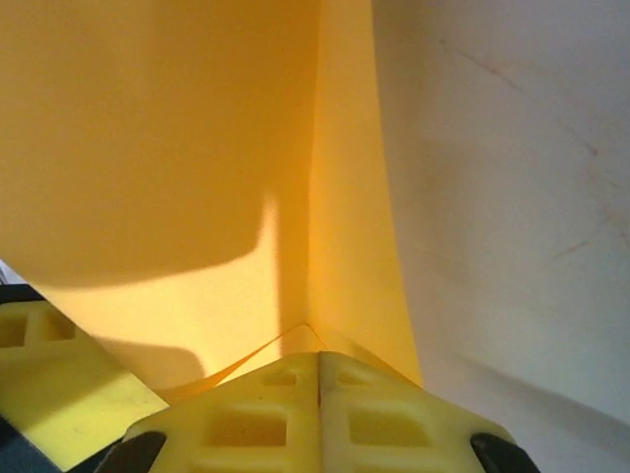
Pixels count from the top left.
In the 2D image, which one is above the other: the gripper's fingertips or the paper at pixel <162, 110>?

The paper at pixel <162, 110>.

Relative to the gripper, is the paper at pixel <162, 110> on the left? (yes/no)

Yes

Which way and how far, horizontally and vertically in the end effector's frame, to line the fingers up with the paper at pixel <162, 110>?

Left 27 mm; up 48 mm.

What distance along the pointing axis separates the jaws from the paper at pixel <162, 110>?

Approx. 12 mm.

